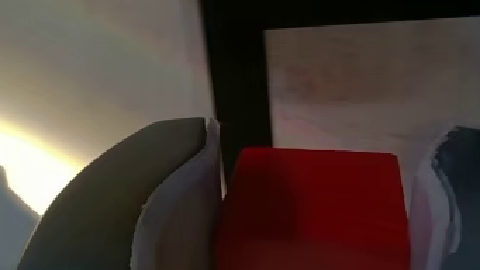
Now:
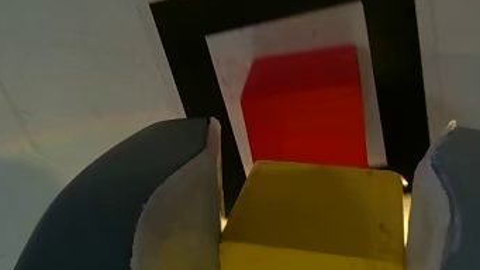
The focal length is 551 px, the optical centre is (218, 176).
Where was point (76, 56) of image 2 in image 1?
[75, 27]
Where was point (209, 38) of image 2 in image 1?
[268, 32]
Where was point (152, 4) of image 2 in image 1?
out of view
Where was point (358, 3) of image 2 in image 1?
out of view
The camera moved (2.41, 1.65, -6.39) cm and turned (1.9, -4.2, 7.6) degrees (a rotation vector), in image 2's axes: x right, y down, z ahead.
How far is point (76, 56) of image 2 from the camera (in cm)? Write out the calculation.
Same point in image 1: (75, 27)
Lens distortion: small
Corrected for the turn = (75, 27) rotated by (-1.9, 4.2, -7.6) degrees = (102, 66)
Disparity in x = 102 - 76 = 26 px
Pixels from centre = 102 - 218 = -116 px
Depth = (focal length * move right - pixels from centre * move ahead) / disparity = (551 * 2.41 - (-116) * (-6.39)) / 26 = (1327.91 - 741.24) / 26 = 586.67 / 26 = 22.6 cm
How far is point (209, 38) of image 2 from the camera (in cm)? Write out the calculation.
Same point in image 1: (268, 32)
Lens distortion: small
Corrected for the turn = (268, 32) rotated by (-1.9, 4.2, -7.6) degrees = (290, 42)
Disparity in x = 290 - 209 = 81 px
Pixels from centre = 290 - 218 = 72 px
Depth = (focal length * move right - pixels from centre * move ahead) / disparity = (551 * 2.41 - 72 * (-6.39)) / 81 = (1327.91 - (-460.08)) / 81 = 1787.99 / 81 = 22.1 cm
